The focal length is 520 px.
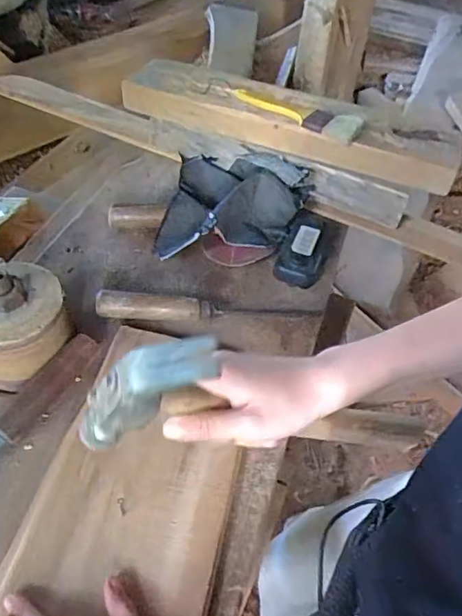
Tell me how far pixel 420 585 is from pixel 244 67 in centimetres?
264.2

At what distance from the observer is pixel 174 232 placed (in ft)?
2.05

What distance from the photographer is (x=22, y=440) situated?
45.7 centimetres

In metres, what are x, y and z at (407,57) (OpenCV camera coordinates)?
(0.869, -1.235, 2.566)

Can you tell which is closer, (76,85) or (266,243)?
(266,243)

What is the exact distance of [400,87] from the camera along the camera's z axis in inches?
92.98

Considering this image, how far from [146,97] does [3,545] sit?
1.818ft

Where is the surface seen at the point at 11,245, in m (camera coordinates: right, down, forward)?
(-0.294, -0.084, 0.686)

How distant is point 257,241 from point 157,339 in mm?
190

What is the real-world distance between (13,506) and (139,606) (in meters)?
0.13

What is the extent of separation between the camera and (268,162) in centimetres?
68.6

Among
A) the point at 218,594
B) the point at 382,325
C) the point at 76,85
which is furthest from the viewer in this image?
the point at 76,85

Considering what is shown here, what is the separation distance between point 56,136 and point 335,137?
155.4 centimetres

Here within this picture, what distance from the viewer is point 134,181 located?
2.376ft

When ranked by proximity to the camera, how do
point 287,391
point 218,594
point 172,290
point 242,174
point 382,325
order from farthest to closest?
point 382,325 > point 242,174 > point 172,290 > point 218,594 > point 287,391

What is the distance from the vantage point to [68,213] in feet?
2.20

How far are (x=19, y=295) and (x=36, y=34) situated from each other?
2508 millimetres

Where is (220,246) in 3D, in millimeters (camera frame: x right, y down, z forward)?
(-13, -74, 623)

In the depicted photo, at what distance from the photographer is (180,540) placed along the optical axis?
0.41 meters

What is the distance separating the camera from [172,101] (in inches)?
27.00

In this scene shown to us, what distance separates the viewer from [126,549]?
0.40 metres

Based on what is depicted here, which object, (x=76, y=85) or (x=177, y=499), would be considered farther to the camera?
(x=76, y=85)
